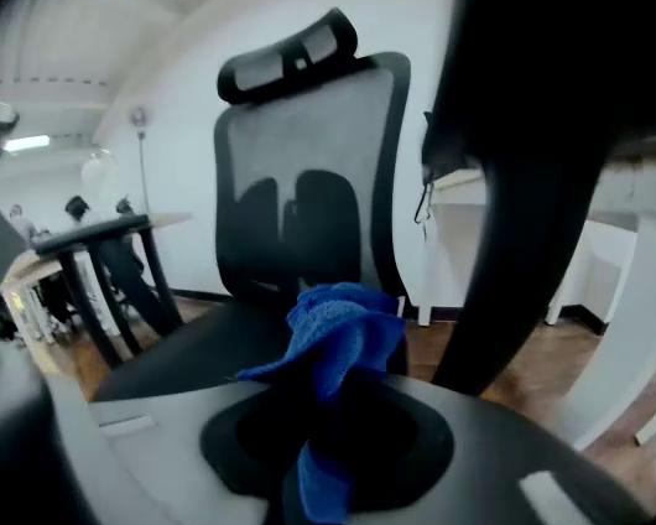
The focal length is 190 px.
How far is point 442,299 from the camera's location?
0.868 m

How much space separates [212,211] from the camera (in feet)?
3.480

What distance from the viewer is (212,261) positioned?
1.194 meters

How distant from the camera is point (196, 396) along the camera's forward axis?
0.182 feet
